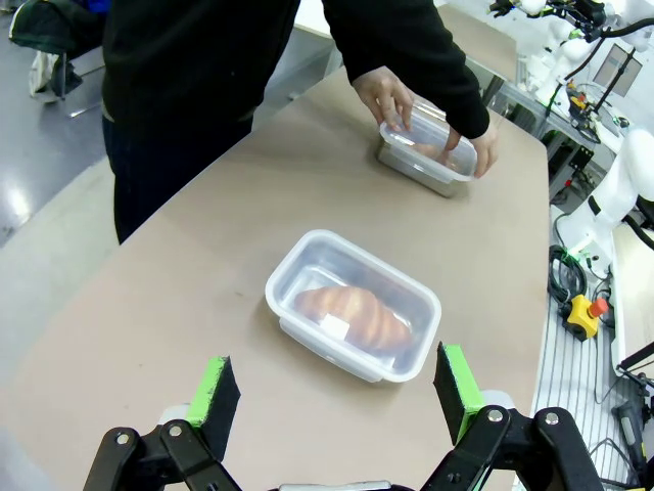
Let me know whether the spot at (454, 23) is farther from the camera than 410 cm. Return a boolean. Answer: false
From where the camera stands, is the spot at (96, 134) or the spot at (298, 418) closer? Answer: spot at (298, 418)
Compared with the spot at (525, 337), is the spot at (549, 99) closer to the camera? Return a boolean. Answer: false
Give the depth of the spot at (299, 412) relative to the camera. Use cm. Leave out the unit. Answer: 38.0
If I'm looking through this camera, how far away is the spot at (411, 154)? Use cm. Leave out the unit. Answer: 62.2
